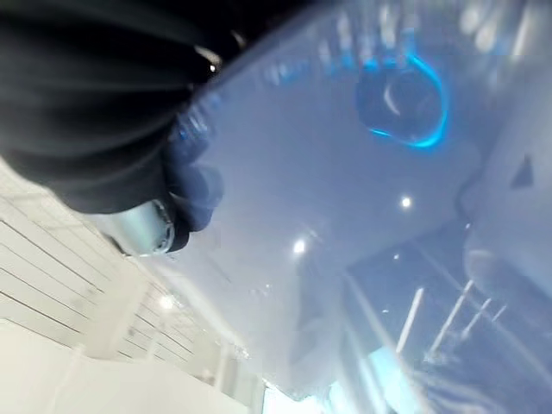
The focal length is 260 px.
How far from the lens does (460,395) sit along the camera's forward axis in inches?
4.30

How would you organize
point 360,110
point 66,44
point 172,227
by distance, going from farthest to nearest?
1. point 172,227
2. point 360,110
3. point 66,44

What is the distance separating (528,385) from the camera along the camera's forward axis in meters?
0.101

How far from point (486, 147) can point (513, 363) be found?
0.282 ft

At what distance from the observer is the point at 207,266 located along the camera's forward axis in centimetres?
13.7

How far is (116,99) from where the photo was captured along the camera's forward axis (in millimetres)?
56

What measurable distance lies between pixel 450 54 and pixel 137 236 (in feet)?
0.306

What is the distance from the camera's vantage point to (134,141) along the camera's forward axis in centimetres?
6.0

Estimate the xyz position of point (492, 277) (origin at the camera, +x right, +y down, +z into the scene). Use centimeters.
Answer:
(8.2, 2.2, 9.6)

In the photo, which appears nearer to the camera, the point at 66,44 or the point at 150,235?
the point at 66,44

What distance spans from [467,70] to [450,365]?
0.351 ft

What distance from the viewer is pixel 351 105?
0.221 ft

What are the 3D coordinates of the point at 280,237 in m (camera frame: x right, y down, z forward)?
(0.004, 0.007, 0.091)

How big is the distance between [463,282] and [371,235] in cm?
4.4

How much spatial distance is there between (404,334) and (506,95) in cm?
9.1

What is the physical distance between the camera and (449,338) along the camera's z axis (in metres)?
0.105

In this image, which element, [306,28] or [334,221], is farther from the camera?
[334,221]

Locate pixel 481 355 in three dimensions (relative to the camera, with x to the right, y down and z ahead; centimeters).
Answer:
(8.5, 5.5, 10.4)

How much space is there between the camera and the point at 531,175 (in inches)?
3.27

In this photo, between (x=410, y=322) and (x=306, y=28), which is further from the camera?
(x=410, y=322)

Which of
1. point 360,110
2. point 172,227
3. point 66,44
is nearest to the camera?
point 66,44

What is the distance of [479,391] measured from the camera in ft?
0.355
